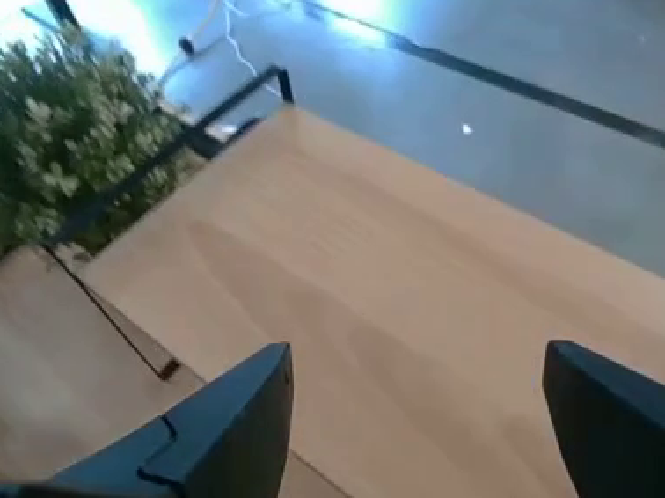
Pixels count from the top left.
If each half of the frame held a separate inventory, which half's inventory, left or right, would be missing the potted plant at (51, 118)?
right

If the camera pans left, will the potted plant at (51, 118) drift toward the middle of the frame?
yes

